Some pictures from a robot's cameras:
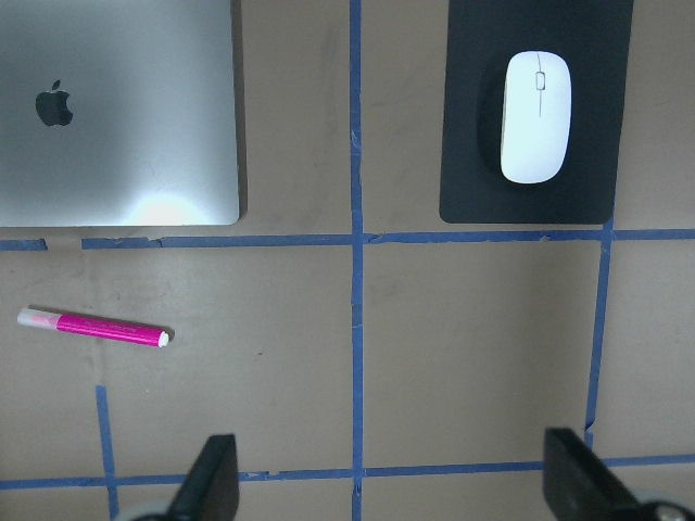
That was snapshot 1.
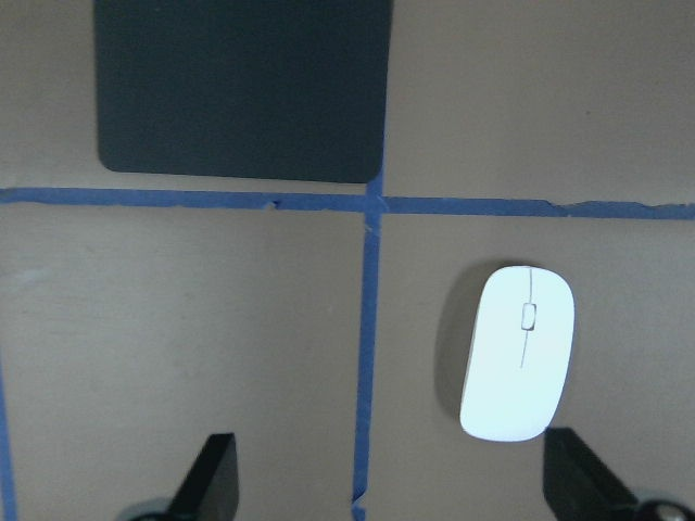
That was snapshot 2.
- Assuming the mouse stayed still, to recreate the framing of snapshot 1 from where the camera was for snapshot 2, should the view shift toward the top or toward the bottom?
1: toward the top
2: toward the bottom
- 2
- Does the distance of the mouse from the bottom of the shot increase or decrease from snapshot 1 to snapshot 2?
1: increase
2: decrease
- 2
